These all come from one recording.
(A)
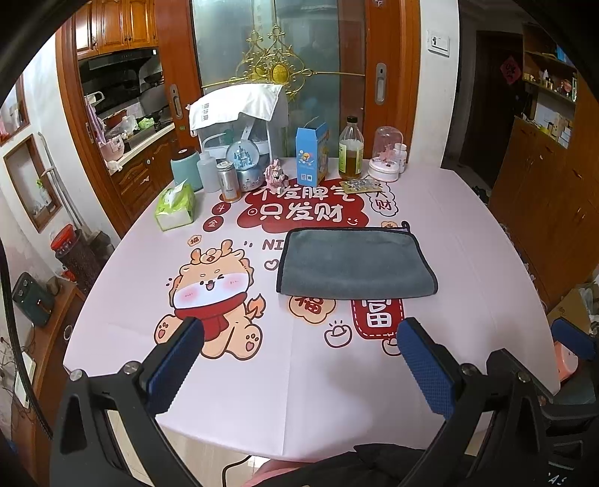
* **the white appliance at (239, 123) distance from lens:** 61.4 centimetres.
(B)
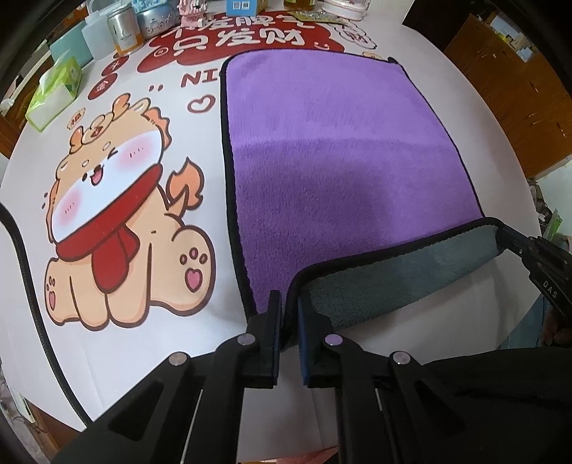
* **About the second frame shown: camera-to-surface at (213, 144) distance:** 17.3 centimetres.
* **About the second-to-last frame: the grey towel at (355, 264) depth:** 43.5 centimetres.
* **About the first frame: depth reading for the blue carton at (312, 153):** 58.4 centimetres.
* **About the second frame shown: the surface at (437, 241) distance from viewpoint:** 15.6 centimetres.
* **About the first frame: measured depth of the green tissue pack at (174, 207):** 53.7 centimetres.
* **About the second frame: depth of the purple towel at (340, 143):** 18.2 centimetres.
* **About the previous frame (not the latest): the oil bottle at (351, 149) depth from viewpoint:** 60.7 centimetres.
